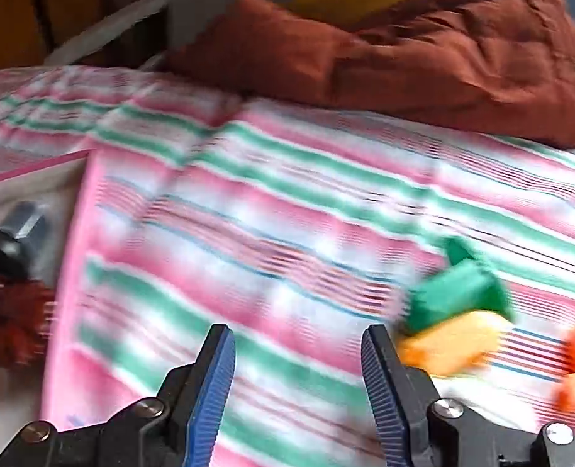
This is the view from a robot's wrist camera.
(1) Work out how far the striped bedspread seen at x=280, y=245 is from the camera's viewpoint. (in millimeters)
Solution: The range from the camera to the striped bedspread seen at x=280, y=245 is 274 mm.
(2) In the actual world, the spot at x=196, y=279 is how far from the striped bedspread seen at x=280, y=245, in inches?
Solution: A straight line from the spot at x=196, y=279 to the striped bedspread seen at x=280, y=245 would be 2.5 in long.
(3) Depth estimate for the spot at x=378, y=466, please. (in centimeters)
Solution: The distance from the camera to the spot at x=378, y=466 is 17.5 cm.
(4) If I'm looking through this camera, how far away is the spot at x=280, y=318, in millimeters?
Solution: In camera coordinates, the spot at x=280, y=318 has a depth of 235 mm.
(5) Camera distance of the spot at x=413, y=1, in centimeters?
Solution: Looking through the camera, the spot at x=413, y=1 is about 51.1 cm away.
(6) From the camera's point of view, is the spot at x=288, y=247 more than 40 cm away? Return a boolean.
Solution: false
